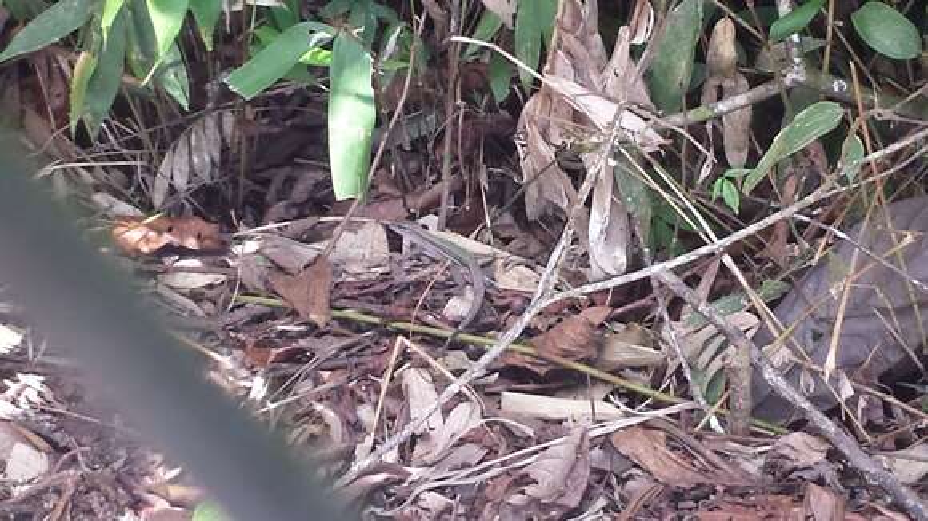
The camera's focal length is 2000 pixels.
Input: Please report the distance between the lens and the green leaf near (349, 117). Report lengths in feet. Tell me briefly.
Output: About 6.7 ft from the camera.
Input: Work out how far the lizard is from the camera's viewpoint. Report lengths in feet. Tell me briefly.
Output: Maybe 7.3 ft.
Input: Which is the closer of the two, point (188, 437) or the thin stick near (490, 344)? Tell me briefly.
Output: Should be point (188, 437).
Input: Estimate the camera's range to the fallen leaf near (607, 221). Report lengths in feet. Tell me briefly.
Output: About 6.8 ft.
